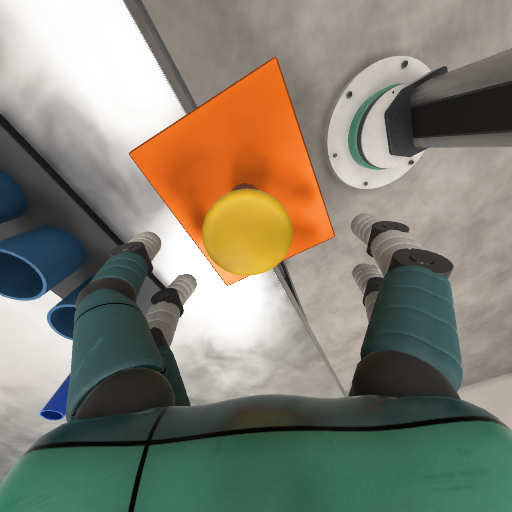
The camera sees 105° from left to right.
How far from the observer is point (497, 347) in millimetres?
1764

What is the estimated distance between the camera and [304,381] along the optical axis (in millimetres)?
340

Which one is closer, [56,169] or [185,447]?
[185,447]

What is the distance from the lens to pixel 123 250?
100 millimetres

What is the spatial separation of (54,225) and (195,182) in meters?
0.138

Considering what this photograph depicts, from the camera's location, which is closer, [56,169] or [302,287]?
[56,169]

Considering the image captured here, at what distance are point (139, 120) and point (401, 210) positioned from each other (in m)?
1.290

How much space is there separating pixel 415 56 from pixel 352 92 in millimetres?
282

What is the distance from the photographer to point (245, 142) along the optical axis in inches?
5.60

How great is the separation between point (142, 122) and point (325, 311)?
4.848 feet

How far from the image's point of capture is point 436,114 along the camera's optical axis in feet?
2.093

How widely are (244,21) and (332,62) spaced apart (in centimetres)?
35.5

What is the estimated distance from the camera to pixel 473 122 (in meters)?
0.551

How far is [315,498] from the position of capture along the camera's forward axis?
0.021 meters

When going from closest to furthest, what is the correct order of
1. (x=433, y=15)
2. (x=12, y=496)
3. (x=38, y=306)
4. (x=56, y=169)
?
(x=12, y=496) → (x=56, y=169) → (x=38, y=306) → (x=433, y=15)

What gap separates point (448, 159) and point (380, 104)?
0.552 metres

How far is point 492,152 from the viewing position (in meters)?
0.956

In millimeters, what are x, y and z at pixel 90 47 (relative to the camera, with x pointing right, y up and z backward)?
(-110, 139, -129)

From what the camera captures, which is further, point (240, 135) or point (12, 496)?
point (240, 135)

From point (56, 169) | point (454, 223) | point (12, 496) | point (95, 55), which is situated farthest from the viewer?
point (454, 223)

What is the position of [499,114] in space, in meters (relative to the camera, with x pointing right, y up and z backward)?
(0.616, 0.358, -0.491)

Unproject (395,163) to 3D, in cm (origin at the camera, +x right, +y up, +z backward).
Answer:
(58.8, 39.0, -81.9)

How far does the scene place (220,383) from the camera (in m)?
0.327
